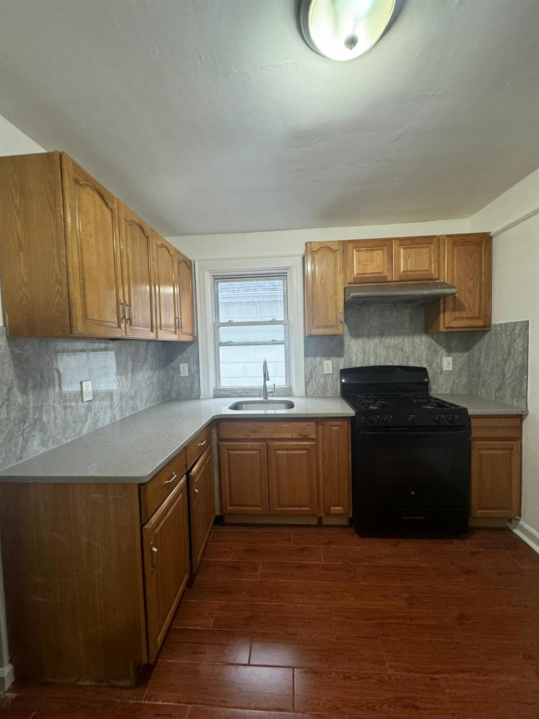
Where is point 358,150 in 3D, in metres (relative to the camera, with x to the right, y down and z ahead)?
(0.48, -1.14, 1.57)

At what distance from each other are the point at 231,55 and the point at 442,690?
8.41ft

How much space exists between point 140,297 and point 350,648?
81.4 inches

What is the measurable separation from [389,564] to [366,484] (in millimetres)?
470

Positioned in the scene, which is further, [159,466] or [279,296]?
[279,296]

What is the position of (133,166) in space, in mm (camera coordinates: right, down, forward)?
(-785, -1115, 1671)

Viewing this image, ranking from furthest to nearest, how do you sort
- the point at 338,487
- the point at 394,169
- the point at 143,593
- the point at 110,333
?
the point at 338,487 > the point at 394,169 > the point at 110,333 > the point at 143,593

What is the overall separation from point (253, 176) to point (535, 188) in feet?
5.94

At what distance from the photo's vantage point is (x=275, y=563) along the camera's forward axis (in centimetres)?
184

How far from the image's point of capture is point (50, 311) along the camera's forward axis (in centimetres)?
119

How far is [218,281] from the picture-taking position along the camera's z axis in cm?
282

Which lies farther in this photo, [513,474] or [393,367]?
[393,367]

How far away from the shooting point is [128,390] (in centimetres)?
217

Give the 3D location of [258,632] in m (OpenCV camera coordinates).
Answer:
(-0.05, 1.32, 1.40)

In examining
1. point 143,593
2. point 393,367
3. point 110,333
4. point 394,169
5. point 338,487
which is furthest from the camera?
point 393,367

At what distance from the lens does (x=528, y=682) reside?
118 cm

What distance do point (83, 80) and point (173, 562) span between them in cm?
210

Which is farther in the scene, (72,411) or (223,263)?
(223,263)

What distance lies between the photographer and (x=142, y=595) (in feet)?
3.78

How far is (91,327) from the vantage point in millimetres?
1272

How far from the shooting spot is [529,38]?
1019mm

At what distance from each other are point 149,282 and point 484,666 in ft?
8.32

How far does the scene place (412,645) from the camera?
133cm
